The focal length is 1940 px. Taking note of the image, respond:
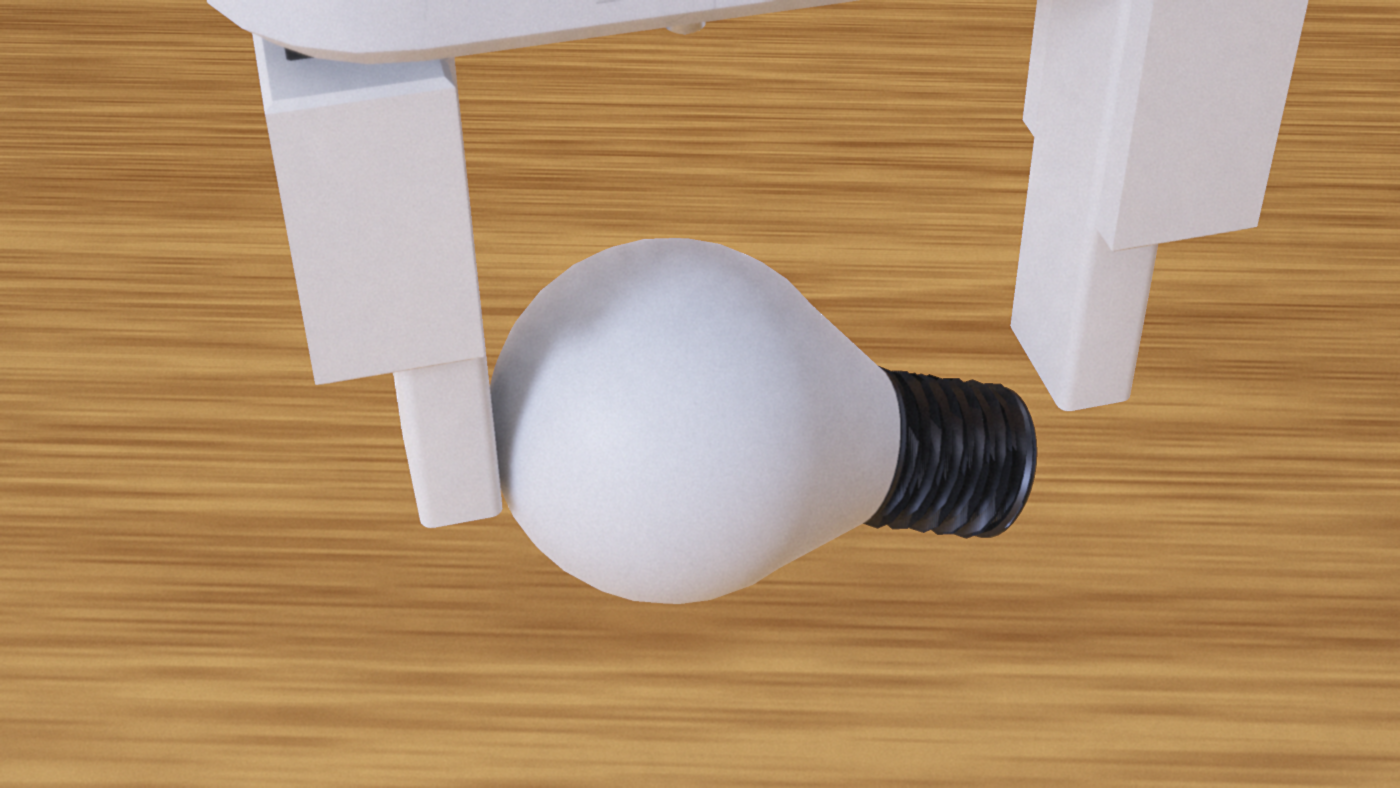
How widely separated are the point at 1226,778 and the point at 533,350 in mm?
172

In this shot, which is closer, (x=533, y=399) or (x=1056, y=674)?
(x=533, y=399)

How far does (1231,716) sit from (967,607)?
0.059 metres

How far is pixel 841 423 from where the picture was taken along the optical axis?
281 mm

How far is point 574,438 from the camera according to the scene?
269mm

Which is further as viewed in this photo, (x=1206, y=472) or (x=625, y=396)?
(x=1206, y=472)

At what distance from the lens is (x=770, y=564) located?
0.283m

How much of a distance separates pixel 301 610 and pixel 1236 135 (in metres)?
0.229

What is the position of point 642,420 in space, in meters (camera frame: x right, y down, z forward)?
(-0.008, 0.004, 0.266)

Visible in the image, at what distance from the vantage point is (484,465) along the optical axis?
274 mm

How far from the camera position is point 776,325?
0.275 meters

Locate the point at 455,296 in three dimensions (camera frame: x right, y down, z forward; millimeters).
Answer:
(-31, -12, 246)

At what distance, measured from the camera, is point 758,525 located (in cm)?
27.4

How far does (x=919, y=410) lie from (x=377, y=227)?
0.329ft

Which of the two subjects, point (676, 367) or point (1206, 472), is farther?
point (1206, 472)

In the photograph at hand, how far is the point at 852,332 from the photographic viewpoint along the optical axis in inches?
20.01

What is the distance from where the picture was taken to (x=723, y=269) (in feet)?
0.914
